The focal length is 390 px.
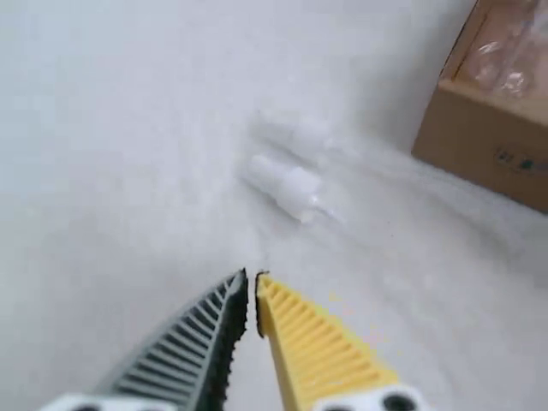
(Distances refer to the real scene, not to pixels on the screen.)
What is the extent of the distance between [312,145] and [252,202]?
0.050m

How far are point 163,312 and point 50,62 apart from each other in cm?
19.5

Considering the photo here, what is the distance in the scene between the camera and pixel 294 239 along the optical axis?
8.46 inches

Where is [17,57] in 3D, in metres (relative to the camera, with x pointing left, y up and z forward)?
(0.178, 0.103, 0.278)

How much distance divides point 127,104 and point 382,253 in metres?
0.185

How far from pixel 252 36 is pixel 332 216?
0.468 ft

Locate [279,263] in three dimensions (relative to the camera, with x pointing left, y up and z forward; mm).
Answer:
(-7, -33, 212)

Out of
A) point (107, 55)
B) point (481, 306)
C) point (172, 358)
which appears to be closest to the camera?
point (172, 358)

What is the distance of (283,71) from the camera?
25.9 cm

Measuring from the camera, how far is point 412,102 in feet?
0.799

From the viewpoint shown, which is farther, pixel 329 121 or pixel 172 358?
pixel 329 121

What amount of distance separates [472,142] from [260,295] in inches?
5.19

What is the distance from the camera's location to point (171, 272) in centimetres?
21.5

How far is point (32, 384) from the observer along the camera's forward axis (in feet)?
0.661

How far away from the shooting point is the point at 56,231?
229mm

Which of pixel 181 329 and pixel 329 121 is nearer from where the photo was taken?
pixel 181 329

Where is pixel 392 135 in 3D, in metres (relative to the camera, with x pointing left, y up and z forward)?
(-0.076, 0.040, 0.235)

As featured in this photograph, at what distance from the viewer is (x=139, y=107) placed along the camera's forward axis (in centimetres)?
25.6

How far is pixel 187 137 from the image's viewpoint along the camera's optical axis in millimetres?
246

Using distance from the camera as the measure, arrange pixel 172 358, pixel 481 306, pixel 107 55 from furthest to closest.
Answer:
pixel 107 55
pixel 481 306
pixel 172 358

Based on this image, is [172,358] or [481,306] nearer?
[172,358]

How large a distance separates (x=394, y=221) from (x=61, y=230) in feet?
0.625

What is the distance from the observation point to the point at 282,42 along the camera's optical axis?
268 mm
